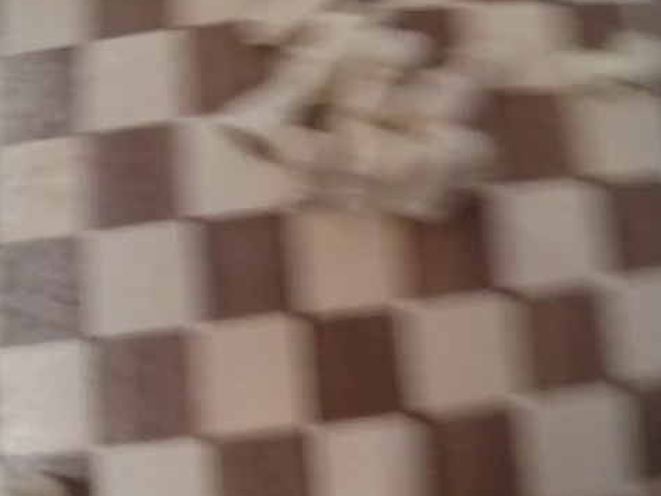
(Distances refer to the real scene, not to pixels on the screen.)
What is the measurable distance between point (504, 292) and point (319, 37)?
0.09m

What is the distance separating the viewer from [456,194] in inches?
7.96

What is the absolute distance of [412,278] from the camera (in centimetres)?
19.7

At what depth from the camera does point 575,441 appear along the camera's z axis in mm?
189

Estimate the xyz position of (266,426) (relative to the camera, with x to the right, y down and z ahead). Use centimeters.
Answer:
(-1.7, 4.7, 18.6)

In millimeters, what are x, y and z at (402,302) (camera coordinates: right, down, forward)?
(20, 15, 195)

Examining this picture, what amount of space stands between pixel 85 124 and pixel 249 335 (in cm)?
7.9

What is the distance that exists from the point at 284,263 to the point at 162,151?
48 mm

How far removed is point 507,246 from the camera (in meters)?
0.20

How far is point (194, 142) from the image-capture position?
0.663 ft

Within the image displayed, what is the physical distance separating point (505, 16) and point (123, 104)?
120mm

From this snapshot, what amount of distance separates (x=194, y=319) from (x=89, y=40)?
9.3cm

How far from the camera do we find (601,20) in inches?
8.56

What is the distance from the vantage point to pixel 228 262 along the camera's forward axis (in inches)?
7.69

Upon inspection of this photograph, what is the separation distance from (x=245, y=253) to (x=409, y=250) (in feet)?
0.15

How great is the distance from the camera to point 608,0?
0.22 metres

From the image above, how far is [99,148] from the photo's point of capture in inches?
7.91

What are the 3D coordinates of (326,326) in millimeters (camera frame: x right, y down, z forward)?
(-1, 21, 193)
